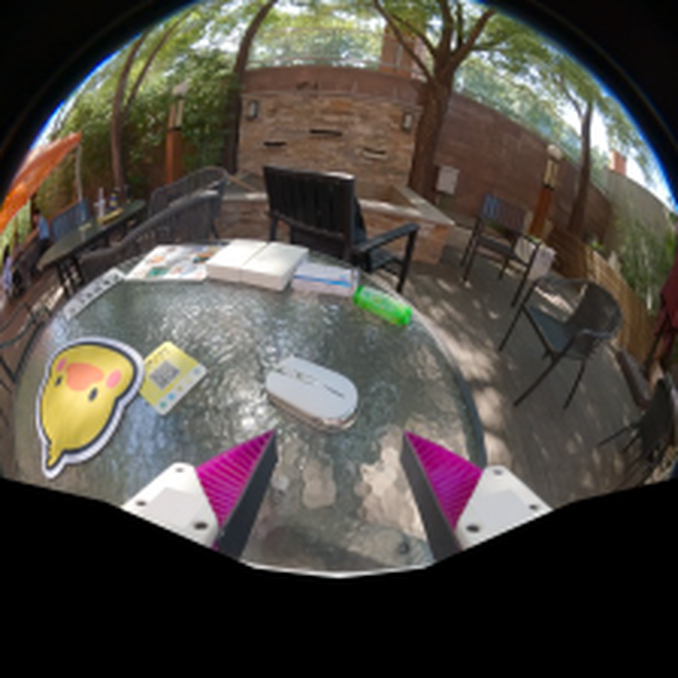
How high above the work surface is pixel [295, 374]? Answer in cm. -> 1.9 cm
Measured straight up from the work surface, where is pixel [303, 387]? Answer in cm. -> 1.8 cm
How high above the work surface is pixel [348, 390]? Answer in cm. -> 1.8 cm
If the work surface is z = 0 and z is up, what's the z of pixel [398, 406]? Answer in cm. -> 0.0 cm
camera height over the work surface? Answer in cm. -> 23.2 cm
